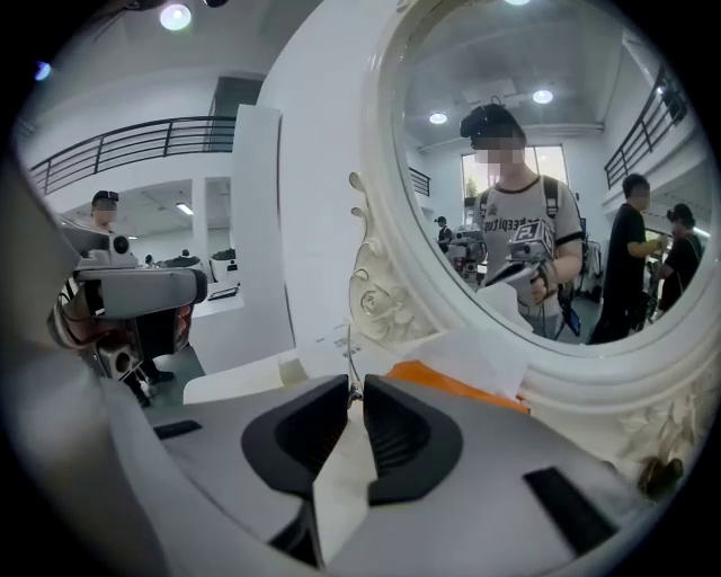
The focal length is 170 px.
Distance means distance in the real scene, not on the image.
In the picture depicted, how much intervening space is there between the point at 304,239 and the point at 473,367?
1.937 ft

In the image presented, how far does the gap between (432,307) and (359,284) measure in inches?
5.86

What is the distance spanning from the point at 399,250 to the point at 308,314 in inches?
21.94

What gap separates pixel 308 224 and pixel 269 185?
19.99 inches

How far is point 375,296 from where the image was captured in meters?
0.277

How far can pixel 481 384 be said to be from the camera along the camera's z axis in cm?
11.3

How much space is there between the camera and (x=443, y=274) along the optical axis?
0.201m

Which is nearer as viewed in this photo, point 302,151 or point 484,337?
point 484,337

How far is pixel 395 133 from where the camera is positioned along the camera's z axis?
7.98 inches

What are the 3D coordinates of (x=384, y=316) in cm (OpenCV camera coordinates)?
(3.9, 5.0, 27.3)

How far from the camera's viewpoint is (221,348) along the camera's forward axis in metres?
0.765

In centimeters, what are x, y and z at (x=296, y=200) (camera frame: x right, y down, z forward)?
(-24.5, -32.7, 59.0)

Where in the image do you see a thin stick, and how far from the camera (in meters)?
[350, 357], 0.278 meters

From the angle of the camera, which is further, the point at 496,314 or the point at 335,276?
the point at 335,276

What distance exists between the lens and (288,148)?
24.25 inches

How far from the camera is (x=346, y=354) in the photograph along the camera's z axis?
0.287m

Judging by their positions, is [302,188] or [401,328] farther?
[302,188]

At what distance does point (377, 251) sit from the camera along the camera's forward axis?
0.263 meters
